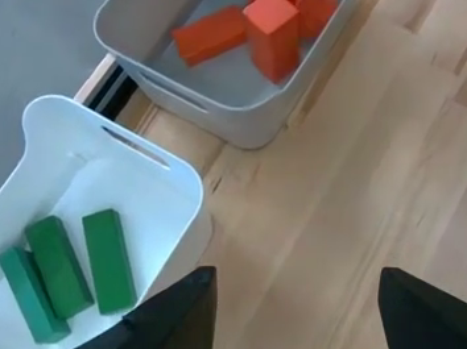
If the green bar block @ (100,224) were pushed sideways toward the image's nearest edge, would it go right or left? Left
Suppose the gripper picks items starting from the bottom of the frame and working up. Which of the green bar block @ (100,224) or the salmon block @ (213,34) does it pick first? The green bar block
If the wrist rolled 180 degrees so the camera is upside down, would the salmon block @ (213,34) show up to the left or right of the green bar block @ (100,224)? Left
